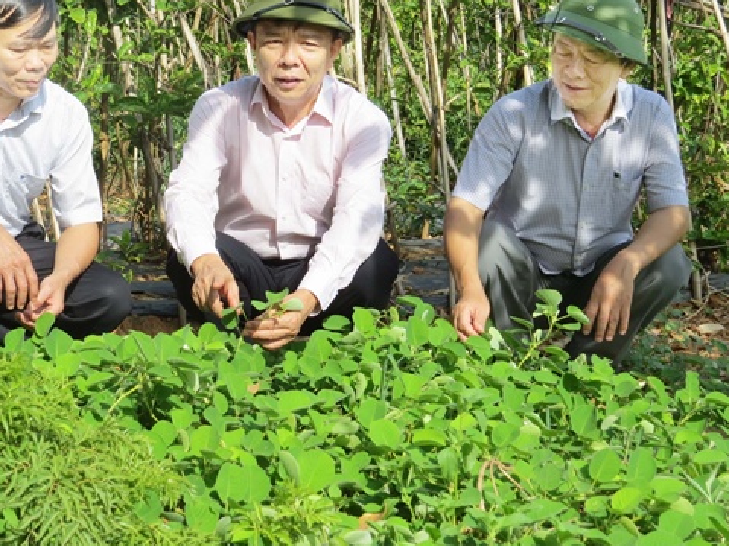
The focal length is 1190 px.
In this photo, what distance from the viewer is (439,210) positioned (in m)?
5.28

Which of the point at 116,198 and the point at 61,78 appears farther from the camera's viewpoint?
the point at 116,198

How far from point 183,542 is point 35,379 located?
642mm

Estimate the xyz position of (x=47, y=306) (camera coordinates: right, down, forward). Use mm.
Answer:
(-965, 102, 3596)

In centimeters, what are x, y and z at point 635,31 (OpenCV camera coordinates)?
(83, -74, 368)

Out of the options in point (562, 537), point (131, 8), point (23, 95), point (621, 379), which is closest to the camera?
point (562, 537)

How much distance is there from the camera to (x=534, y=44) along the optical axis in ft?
16.5

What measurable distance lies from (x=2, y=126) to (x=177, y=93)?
0.94 meters

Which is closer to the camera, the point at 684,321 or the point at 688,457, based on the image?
the point at 688,457

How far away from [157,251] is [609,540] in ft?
12.4

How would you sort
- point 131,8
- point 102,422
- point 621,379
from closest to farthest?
point 102,422 → point 621,379 → point 131,8

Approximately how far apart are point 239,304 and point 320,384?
0.48 m

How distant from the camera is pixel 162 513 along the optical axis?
2034mm

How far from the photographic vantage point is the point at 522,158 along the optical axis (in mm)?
3960

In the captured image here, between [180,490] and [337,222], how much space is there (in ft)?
5.80

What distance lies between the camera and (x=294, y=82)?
365cm

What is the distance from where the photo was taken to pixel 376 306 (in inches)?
158

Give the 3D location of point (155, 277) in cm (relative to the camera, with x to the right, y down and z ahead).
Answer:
(-92, 2, 521)

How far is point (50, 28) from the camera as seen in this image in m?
3.52

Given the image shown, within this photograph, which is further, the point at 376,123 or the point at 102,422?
the point at 376,123

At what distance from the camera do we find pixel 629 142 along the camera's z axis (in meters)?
3.94

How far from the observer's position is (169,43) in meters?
4.81

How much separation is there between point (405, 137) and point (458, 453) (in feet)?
17.6
